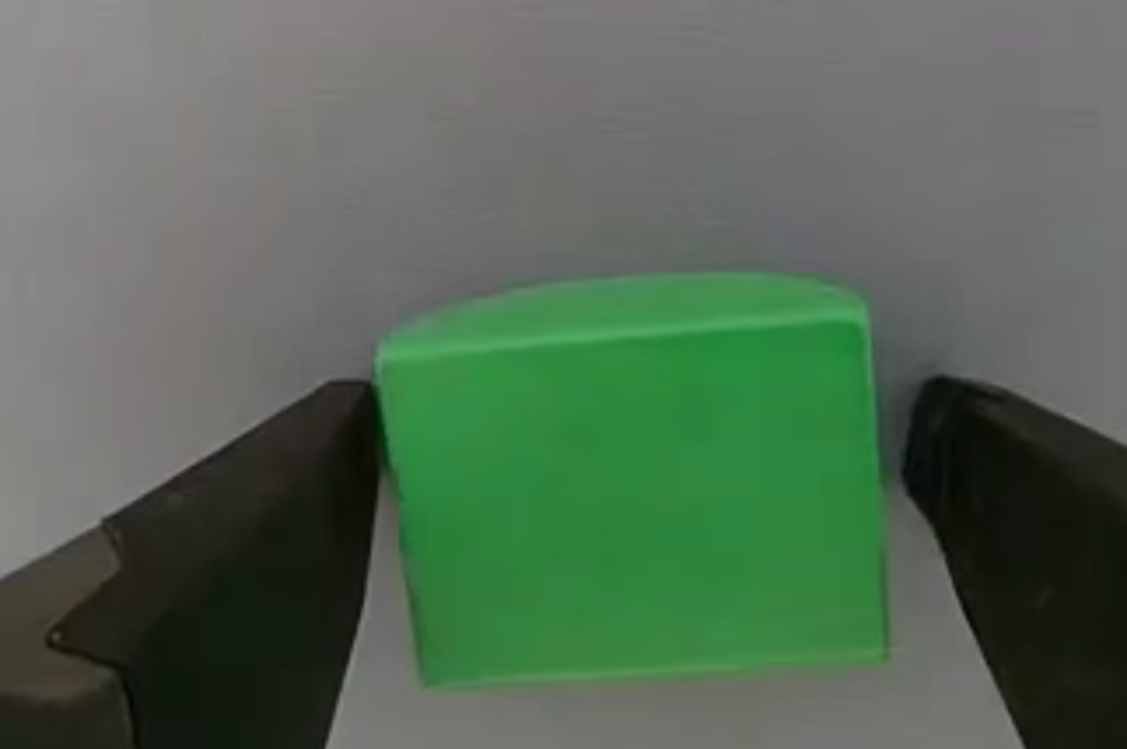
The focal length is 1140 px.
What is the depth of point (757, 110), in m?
0.101
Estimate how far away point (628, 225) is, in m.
0.103
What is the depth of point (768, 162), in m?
0.102
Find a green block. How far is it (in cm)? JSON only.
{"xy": [628, 418], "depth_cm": 8.7}
